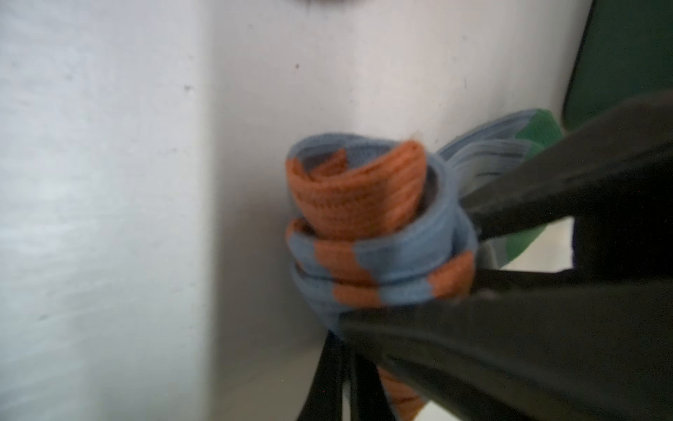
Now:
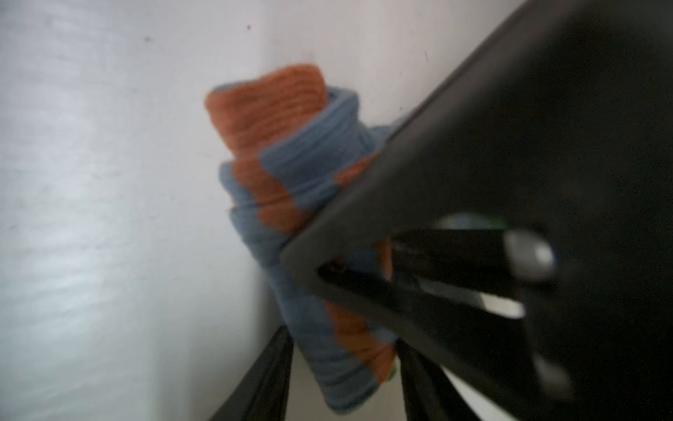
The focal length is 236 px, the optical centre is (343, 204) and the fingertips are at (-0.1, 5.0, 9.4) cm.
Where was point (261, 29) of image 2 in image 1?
[310, 67]
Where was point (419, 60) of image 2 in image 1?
[458, 88]
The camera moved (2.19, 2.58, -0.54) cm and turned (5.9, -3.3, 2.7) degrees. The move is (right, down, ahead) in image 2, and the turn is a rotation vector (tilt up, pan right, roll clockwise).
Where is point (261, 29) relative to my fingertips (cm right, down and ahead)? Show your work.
Match in image 1: (310, 67)
Lens distortion: small
Corrected for the turn = (310, 67) rotated by (-5.9, 3.3, -2.7) degrees = (320, 100)
Parallax in y = 100 − 29 = 71 px
Pixels from centre = 100 − 204 = -104 px
Depth = (focal length × move down − pixels from centre × move ahead) / parallax = (236 × 2.58 − (-104) × (-0.54)) / 71 = (608.88 − 56.16) / 71 = 552.72 / 71 = 7.8 cm
Right of the camera ≈ -2.7 cm
Down from the camera ≈ -5.4 cm
Offset = (right, down, depth) − fingertips = (-2.7, -5.4, 7.8) − (-0.1, 5.0, 9.4) = (-2.6, -10.4, -1.6) cm
Between the fingers? no
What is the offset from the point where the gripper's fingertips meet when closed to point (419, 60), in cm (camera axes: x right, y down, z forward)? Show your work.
Match in image 1: (458, 88)
Lens distortion: small
Corrected for the turn = (458, 88) rotated by (-5.9, 3.3, -2.7) degrees = (465, 109)
Parallax in y = 109 − 60 = 49 px
Pixels from centre = 109 − 204 = -95 px
Depth = (focal length × move down − pixels from centre × move ahead) / parallax = (236 × 2.58 − (-95) × (-0.54)) / 49 = (608.88 − 51.3) / 49 = 557.58 / 49 = 11.4 cm
Right of the camera ≈ 3.6 cm
Down from the camera ≈ -6.5 cm
Offset = (right, down, depth) − fingertips = (3.6, -6.5, 11.4) − (-0.1, 5.0, 9.4) = (3.7, -11.5, 2.0) cm
Between the fingers? no
